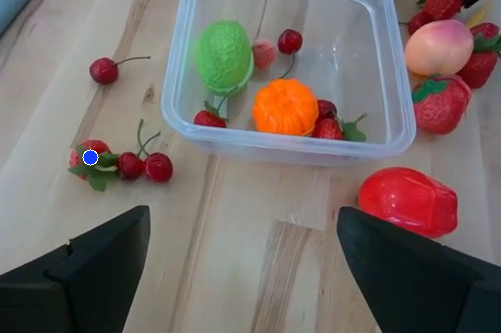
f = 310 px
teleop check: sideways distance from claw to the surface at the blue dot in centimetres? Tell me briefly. Around 10.2 cm to the left.
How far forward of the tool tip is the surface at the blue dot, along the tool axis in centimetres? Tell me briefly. 11.2 cm.
